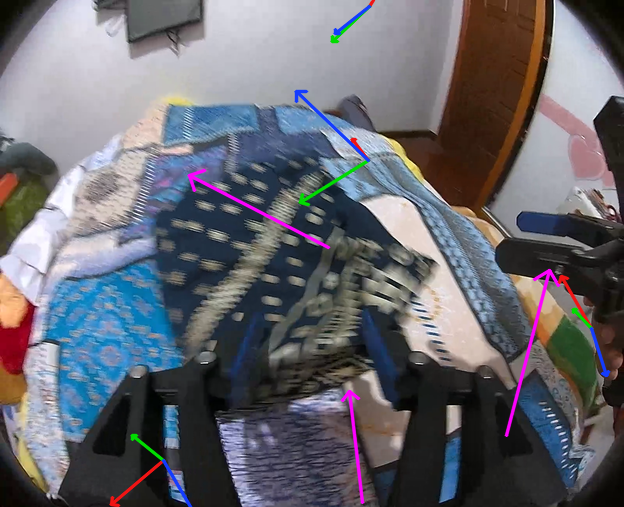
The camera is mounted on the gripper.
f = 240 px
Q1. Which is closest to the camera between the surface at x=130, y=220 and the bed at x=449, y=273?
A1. bed at x=449, y=273

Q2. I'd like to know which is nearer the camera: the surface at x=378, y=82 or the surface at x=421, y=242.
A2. surface at x=421, y=242

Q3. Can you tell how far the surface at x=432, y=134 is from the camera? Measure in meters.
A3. 1.923

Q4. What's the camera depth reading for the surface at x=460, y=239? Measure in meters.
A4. 0.304

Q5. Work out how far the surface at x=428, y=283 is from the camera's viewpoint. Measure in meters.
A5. 0.273

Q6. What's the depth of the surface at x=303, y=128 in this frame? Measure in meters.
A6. 0.563

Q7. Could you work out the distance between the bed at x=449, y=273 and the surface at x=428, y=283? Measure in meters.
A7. 0.035

